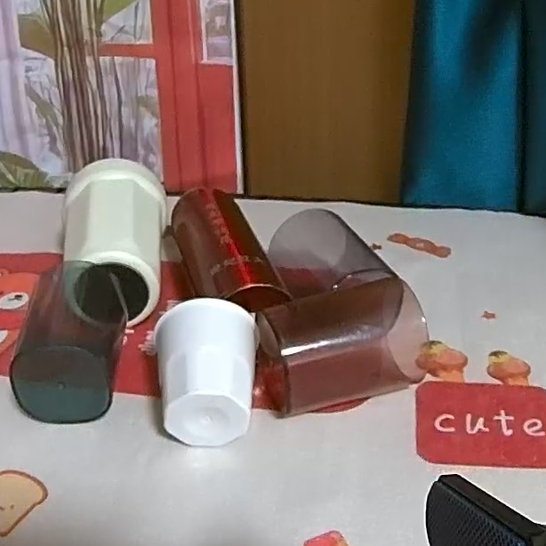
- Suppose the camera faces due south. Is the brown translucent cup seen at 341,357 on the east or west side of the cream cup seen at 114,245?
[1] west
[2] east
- 1
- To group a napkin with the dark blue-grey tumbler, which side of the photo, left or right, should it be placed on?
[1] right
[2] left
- 2
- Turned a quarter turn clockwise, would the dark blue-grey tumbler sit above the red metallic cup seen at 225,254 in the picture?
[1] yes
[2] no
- 1
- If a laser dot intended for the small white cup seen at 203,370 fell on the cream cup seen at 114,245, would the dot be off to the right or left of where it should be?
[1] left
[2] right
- 1
